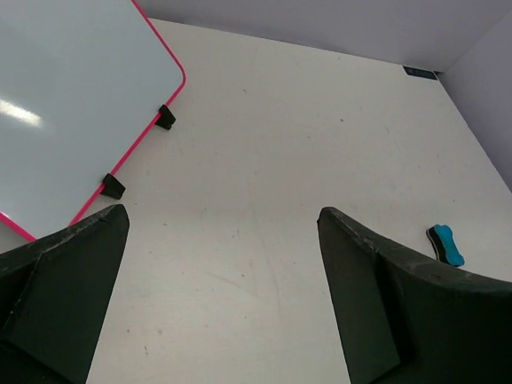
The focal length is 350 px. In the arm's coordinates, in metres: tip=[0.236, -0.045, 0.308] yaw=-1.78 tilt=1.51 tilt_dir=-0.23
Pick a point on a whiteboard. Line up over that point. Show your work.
Whiteboard: pixel (67, 73)
Going straight down, the gripper lands at: (138, 337)
Gap right in the image ~ -0.141 m
Gap up in the image ~ 0.269 m
Image right, in the arm's axes = (cos(yaw), sin(yaw)) = (cos(-1.78), sin(-1.78)) = (-0.208, -0.978)
Image up, in the arm's axes = (-sin(yaw), cos(yaw)) = (0.978, -0.208)
Move = gap right * image right + gap up * image up = -0.141 * (-0.208, -0.978) + 0.269 * (0.978, -0.208) = (0.292, 0.082) m
Goal = tip + move = (0.236, -0.045) + (0.292, 0.082) = (0.528, 0.037) m
Length of the move = sqrt(0.292**2 + 0.082**2) = 0.303 m
Already lined up (within 0.02 m)? 0.303 >= 0.02, so no
